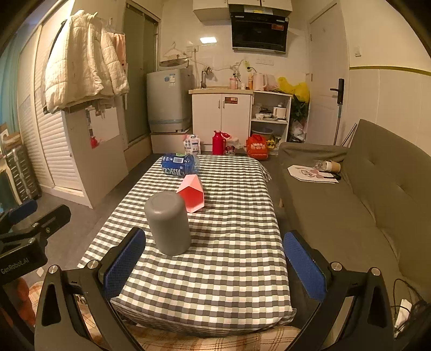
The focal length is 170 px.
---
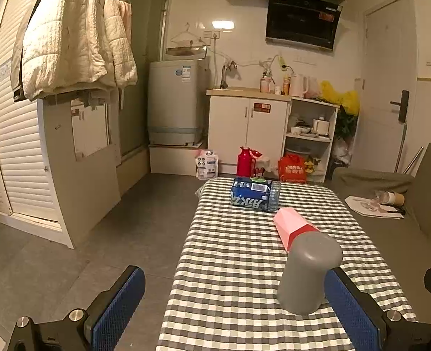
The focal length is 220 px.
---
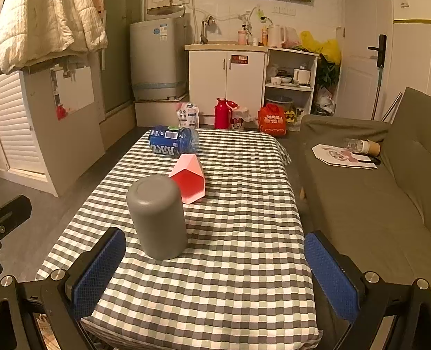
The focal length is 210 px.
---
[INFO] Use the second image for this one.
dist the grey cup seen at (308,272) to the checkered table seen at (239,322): 0.11 metres
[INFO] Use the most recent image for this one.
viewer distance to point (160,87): 1.85 metres
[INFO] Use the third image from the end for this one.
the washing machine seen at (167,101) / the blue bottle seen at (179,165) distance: 1.61 metres
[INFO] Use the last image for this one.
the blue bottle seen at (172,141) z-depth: 0.48 metres
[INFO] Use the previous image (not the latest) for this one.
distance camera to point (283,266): 0.33 metres
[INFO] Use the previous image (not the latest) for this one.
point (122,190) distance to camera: 1.67 metres
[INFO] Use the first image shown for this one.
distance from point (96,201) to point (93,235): 0.38 metres
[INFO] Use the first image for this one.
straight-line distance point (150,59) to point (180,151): 1.42 metres
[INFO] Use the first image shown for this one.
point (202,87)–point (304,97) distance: 1.38 metres
